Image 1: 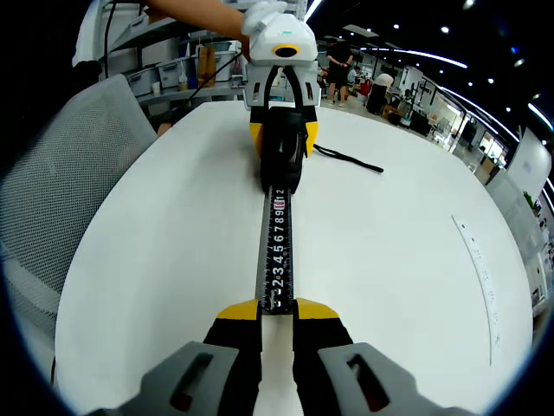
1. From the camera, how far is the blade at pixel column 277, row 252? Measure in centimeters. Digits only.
15.0
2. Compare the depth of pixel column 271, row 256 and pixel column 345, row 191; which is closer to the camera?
pixel column 271, row 256
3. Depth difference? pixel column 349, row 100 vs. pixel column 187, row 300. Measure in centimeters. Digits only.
381.7
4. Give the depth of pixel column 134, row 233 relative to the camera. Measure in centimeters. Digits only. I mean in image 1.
15.5
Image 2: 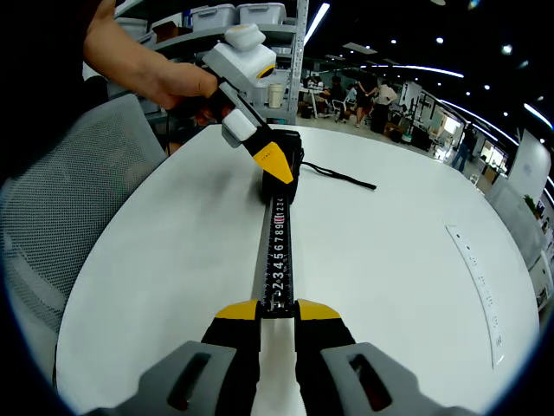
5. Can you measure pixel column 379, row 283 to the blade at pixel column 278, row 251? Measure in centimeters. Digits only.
12.1
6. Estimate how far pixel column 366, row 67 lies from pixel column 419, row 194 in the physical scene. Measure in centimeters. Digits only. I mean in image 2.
637.2
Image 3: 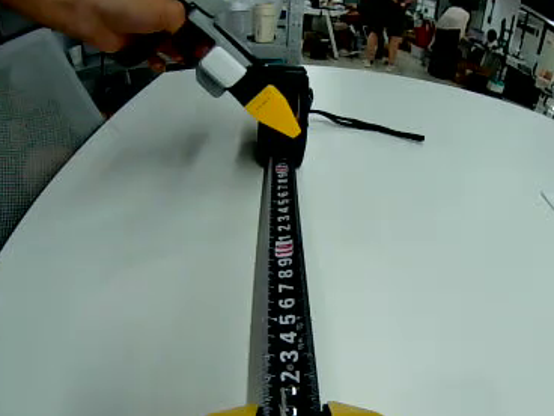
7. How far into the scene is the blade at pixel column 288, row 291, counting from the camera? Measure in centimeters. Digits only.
16.0
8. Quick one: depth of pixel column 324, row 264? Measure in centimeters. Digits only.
21.0
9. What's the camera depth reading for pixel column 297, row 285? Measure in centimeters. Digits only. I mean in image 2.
16.8
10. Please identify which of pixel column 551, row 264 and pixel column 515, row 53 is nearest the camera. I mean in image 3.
pixel column 551, row 264
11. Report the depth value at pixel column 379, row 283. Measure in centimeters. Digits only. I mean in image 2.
17.0
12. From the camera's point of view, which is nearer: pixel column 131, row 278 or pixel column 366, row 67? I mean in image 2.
pixel column 131, row 278
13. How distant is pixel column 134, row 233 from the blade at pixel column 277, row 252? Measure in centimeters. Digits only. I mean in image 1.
15.8
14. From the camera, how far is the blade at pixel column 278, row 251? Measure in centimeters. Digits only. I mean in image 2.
15.3
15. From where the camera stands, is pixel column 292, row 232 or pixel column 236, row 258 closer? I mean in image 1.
pixel column 236, row 258
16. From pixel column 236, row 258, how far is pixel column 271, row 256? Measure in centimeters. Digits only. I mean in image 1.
3.3
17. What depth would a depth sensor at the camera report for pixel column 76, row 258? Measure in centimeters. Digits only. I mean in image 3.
21.1
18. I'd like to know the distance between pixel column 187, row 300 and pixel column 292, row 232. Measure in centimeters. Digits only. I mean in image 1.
11.5
